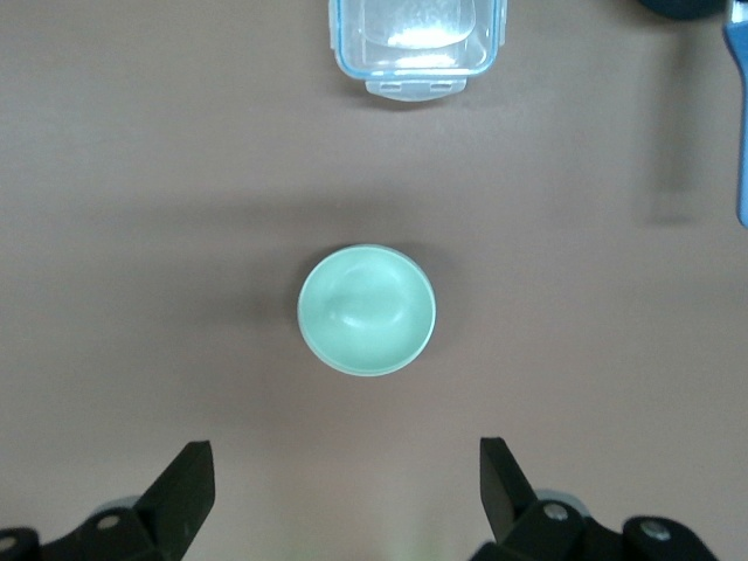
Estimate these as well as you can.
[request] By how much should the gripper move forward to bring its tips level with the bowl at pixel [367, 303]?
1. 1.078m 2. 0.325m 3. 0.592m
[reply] 2
